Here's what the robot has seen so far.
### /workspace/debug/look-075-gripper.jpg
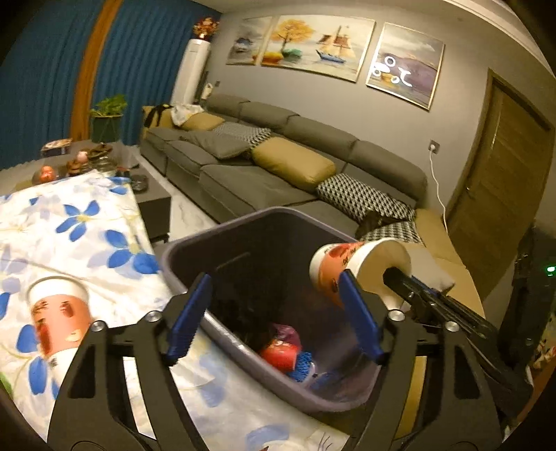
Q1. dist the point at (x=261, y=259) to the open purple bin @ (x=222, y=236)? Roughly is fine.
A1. ~0.11 meters

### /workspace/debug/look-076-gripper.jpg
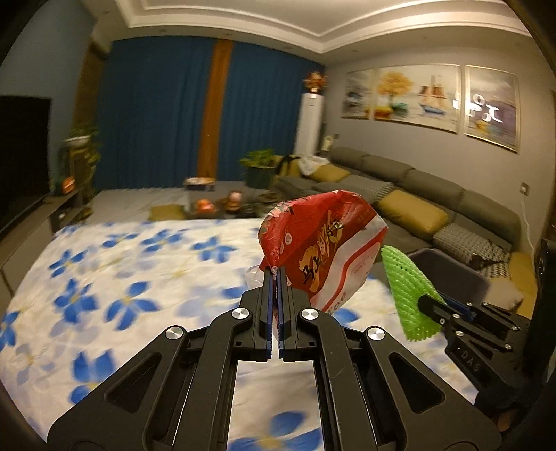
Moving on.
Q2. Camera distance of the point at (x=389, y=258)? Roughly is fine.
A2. ~0.22 meters

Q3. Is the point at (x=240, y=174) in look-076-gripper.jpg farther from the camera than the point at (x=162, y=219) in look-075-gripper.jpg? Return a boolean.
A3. true

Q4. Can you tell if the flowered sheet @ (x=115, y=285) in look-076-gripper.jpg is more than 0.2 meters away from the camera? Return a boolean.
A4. true

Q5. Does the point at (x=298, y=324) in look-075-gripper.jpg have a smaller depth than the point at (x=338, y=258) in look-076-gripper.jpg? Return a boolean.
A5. false

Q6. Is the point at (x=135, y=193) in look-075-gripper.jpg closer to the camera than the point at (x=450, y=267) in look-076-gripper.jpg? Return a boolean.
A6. false

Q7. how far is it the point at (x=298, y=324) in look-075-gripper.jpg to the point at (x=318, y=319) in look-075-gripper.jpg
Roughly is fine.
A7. ~0.05 meters

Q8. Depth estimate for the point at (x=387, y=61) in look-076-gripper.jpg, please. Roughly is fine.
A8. ~1.89 meters

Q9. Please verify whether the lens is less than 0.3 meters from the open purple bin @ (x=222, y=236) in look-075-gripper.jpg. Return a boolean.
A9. true

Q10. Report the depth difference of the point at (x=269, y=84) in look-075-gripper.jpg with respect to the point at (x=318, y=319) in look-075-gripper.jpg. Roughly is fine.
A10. ~1.70 meters

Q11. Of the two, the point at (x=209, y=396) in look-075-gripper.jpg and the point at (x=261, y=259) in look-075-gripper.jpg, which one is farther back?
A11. the point at (x=261, y=259) in look-075-gripper.jpg

